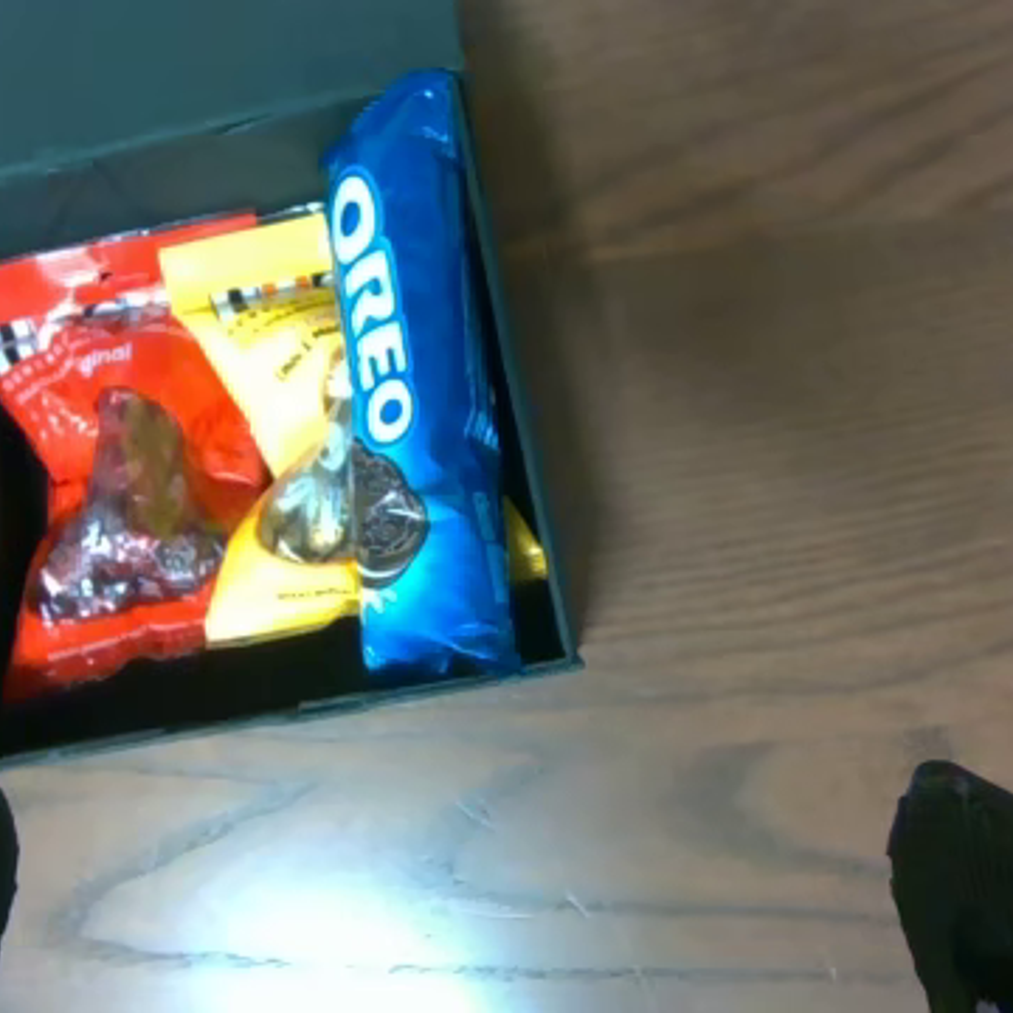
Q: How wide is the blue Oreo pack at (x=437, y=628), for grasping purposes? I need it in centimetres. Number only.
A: 3.8
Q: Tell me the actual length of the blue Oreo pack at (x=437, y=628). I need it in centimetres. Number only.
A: 17.1
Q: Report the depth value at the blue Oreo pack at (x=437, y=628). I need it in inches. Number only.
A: 9.6
